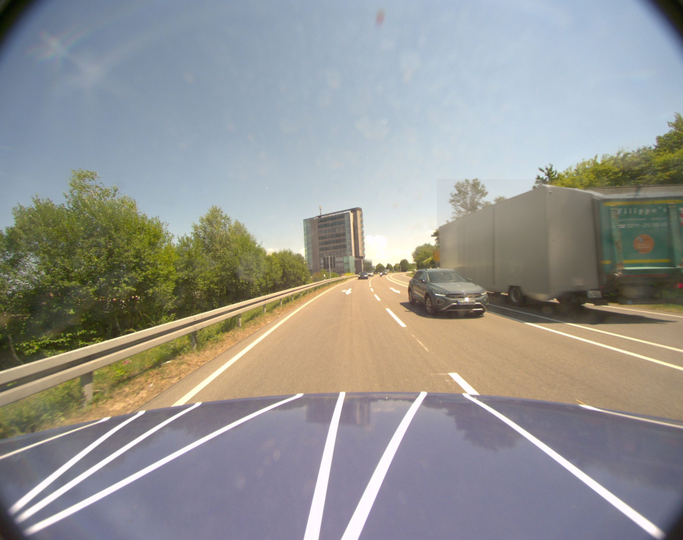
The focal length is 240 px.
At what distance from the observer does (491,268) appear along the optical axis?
415 inches

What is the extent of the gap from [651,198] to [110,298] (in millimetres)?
22331

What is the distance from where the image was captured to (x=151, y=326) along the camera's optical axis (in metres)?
15.8

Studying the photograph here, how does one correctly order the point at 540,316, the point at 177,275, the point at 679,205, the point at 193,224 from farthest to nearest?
the point at 193,224, the point at 177,275, the point at 540,316, the point at 679,205

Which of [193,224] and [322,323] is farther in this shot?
[193,224]

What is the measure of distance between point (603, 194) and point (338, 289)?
17.8 m

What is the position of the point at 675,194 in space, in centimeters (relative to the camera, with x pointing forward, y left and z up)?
(500, -694, 162)

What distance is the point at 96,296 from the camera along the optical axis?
492 inches

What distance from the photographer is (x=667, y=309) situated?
19.1ft

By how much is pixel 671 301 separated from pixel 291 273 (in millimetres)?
36902

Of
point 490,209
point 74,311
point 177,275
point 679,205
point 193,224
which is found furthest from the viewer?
point 490,209

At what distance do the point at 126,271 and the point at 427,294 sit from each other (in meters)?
15.5

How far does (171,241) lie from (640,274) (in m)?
20.5

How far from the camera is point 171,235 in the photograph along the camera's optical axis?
50.8ft

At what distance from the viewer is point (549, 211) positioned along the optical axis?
746 cm

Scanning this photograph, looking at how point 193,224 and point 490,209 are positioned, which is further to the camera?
point 490,209

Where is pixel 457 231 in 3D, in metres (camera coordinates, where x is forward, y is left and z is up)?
(28.31, -13.58, 4.89)

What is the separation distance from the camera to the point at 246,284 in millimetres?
23543

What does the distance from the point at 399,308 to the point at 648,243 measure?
23.7 ft

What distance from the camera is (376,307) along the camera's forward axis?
36.2ft

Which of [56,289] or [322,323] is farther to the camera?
[56,289]

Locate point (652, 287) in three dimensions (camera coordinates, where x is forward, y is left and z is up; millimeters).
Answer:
(5068, -6536, -315)

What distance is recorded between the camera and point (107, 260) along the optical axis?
12.5 m
